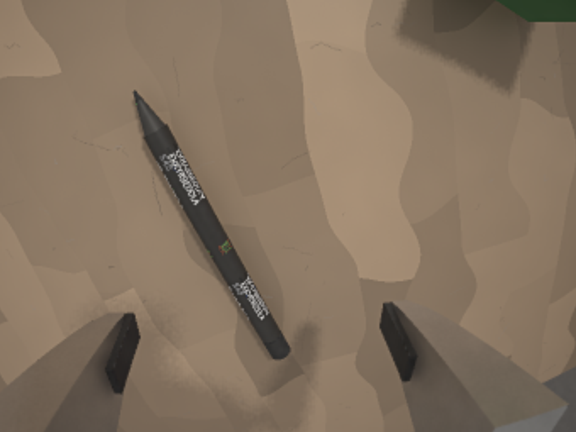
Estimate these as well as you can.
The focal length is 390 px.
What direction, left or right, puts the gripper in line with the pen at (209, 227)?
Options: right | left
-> left
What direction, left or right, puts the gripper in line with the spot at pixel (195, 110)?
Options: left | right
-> left
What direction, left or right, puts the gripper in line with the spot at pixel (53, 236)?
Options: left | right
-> left
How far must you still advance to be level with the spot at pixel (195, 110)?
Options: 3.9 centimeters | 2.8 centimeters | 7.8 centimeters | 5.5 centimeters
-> 5.5 centimeters
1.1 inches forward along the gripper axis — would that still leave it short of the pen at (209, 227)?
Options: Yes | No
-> Yes
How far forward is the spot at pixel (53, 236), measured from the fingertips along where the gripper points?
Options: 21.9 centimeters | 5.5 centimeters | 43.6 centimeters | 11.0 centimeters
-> 5.5 centimeters
